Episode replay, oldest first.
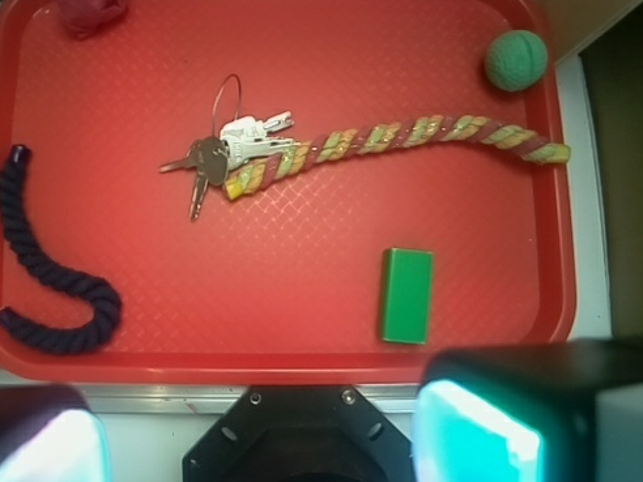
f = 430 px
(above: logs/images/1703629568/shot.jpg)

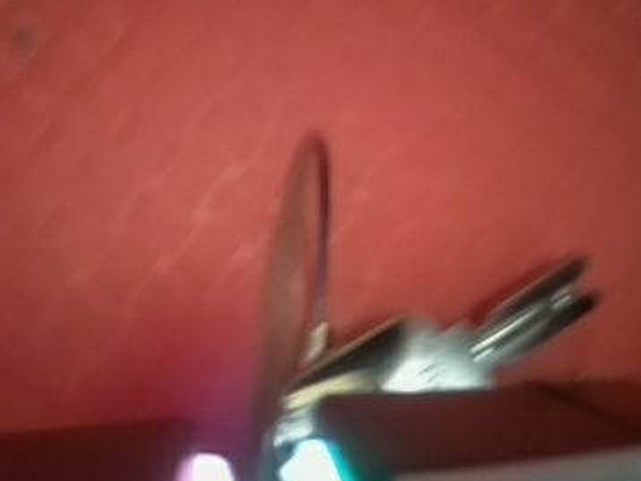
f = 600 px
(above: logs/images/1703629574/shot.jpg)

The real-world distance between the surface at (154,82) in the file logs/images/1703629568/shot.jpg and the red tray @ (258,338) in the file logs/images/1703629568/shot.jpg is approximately 18.8 cm.
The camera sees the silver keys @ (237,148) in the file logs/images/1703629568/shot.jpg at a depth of 27.8 cm.
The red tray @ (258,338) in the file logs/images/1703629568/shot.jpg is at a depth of 27.4 cm.
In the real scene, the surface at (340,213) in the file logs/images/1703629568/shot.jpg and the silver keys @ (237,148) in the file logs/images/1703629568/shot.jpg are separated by 8.0 cm, point to point.
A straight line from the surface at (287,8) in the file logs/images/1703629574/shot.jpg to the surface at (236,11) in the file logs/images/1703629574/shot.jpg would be 0.9 cm long.
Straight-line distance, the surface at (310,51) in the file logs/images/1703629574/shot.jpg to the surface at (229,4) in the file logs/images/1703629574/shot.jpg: 1.6 cm.
